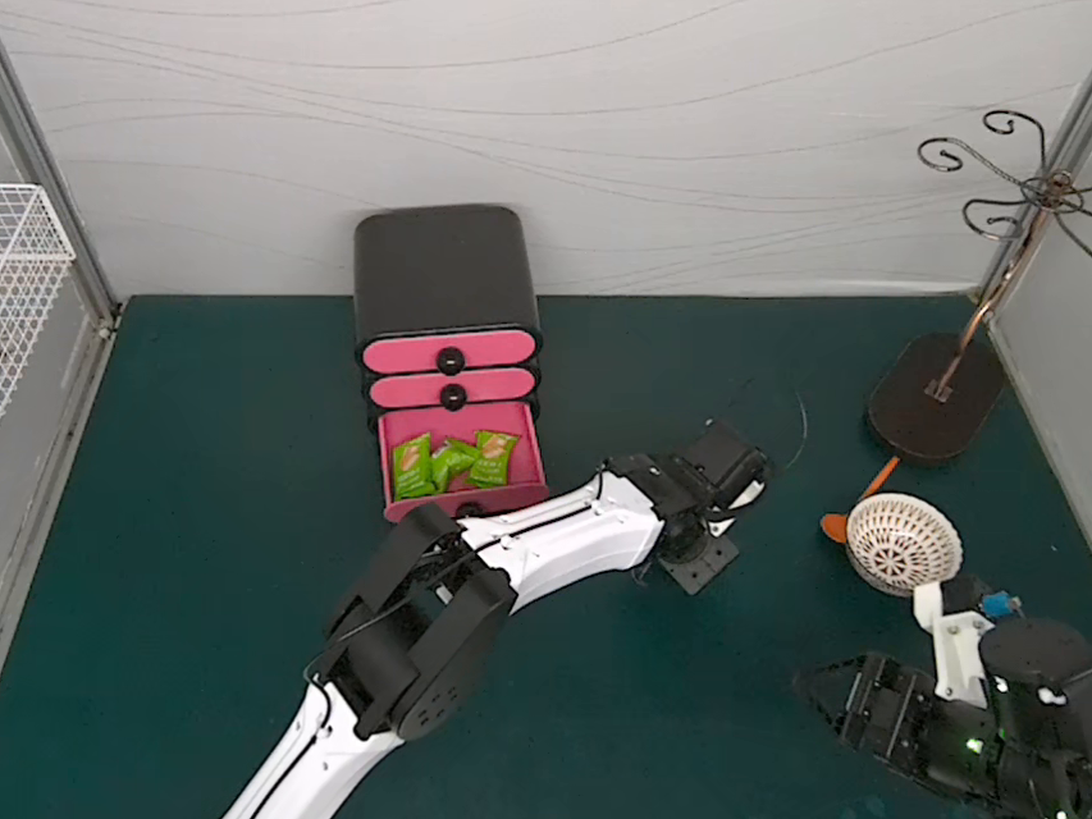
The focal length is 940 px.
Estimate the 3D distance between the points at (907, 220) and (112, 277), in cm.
104.1
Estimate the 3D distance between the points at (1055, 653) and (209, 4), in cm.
92.9
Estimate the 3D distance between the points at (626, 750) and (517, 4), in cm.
74.0
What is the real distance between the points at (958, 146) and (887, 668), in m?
0.545
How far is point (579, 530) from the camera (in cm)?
66.3
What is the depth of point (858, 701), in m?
0.639
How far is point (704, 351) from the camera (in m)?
1.162
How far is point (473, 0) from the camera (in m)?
0.957
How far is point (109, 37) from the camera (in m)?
0.983
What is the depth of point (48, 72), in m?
1.015
